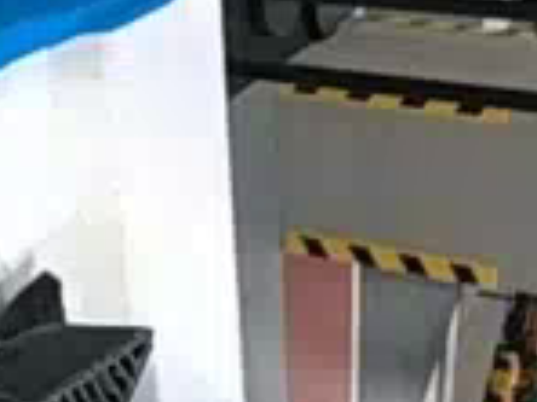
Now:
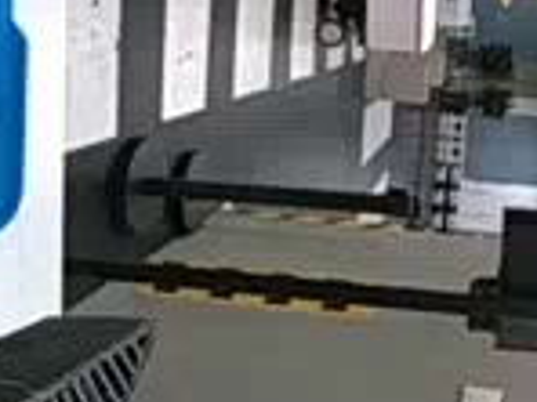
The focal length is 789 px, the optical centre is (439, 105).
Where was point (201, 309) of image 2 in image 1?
[339, 110]
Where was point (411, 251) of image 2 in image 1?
out of view
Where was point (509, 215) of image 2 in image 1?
out of view
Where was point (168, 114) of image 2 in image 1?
out of view
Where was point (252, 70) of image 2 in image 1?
out of view
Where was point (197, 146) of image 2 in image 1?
out of view
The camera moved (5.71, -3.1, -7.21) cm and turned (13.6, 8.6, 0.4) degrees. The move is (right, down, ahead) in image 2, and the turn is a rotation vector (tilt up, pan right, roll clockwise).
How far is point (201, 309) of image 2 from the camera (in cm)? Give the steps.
Same point in image 1: (339, 110)
Lens distortion: small
With the camera's turn undone = (339, 110) rotated by (-13.6, -8.6, -0.4) degrees = (210, 306)
Parallax in x = 210 - 201 = 9 px, too small to triangulate
Depth ≈ 256.6 cm
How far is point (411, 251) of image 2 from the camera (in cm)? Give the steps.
Same point in image 1: out of view, so can't triangulate
Depth ≈ 297.4 cm
